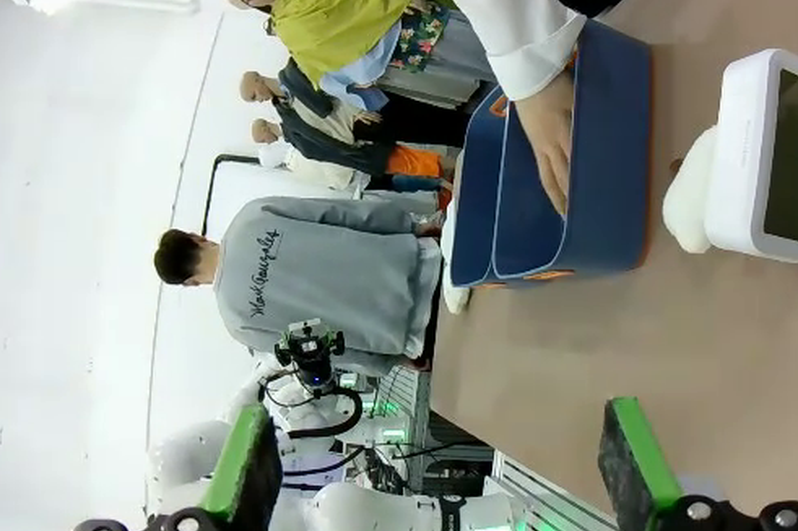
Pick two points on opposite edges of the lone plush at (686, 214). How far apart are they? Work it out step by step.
True size ≈ 7.7 cm
Endpoints: (685, 250), (690, 149)
Size in the image = sqrt((690 - 685)^2 + (250 - 149)^2) = 101 px
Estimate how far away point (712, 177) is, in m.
0.37
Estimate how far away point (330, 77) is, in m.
2.35
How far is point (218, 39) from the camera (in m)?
4.84
